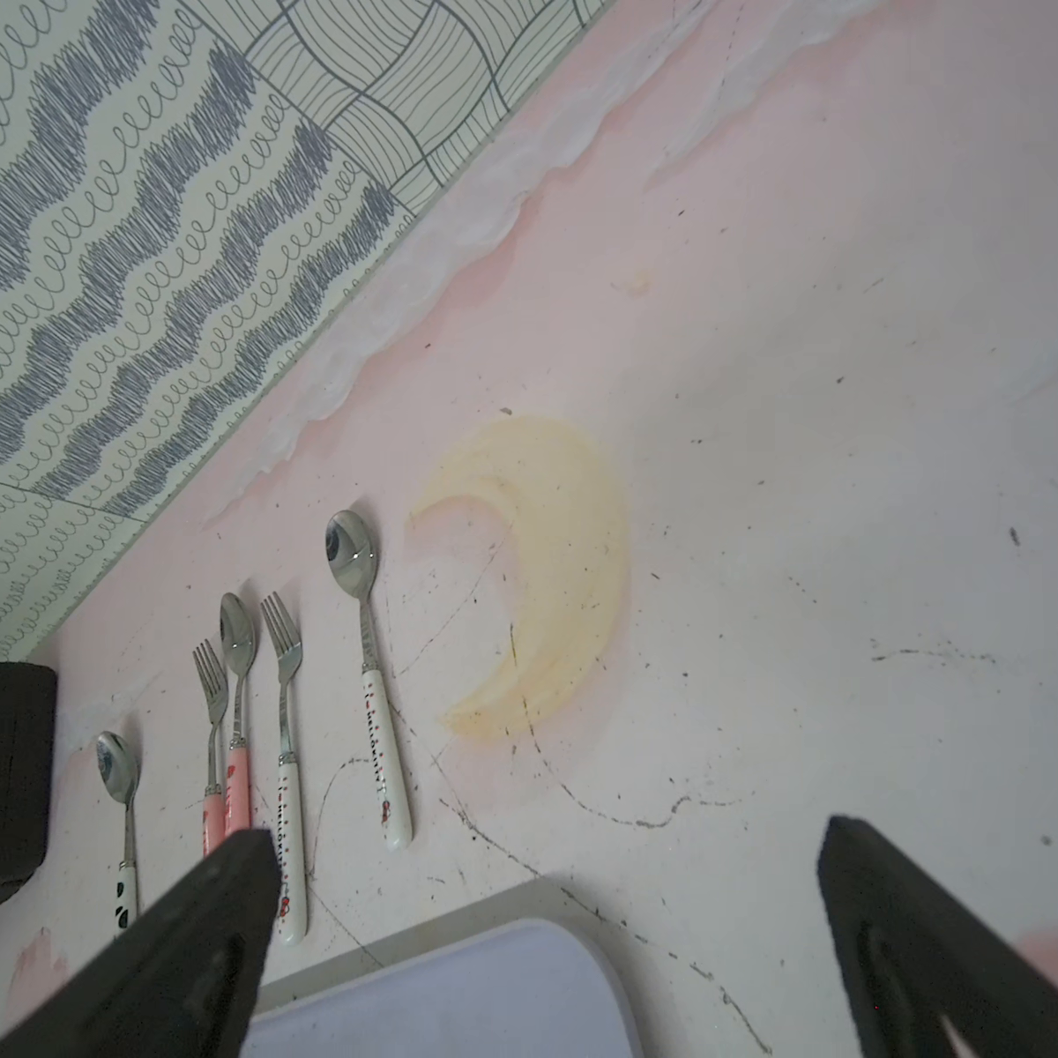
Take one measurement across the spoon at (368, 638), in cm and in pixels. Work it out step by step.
Real span ~ 17.4 cm
Endpoints: (342, 510), (409, 841)
Apparent span = sqrt((409 - 342)**2 + (841 - 510)**2) = 338 px
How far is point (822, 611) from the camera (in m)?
0.202
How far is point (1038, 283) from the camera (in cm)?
19.2
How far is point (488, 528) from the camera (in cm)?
30.5
